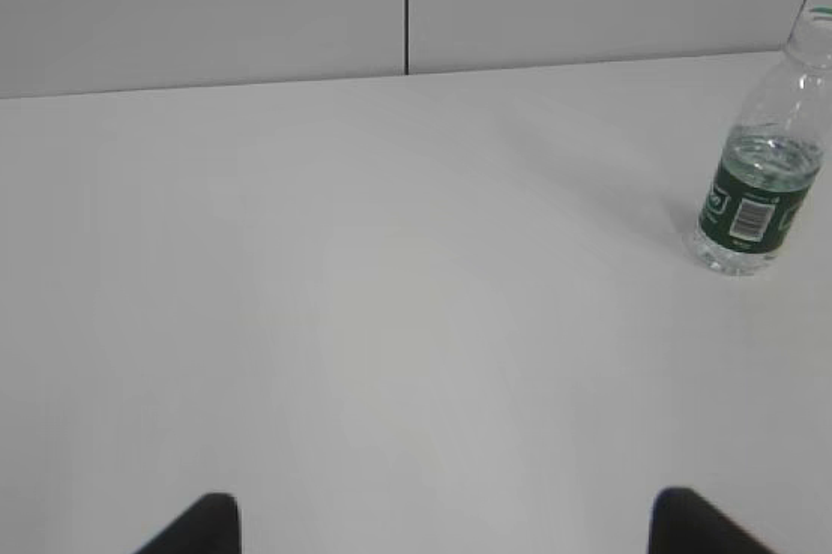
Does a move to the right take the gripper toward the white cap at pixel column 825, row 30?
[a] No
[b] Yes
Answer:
[b] Yes
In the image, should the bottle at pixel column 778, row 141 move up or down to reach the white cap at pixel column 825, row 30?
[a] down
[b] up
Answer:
[b] up
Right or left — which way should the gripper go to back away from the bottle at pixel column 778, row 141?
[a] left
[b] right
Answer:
[a] left
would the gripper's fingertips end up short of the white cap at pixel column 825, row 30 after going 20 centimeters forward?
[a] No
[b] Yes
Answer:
[b] Yes
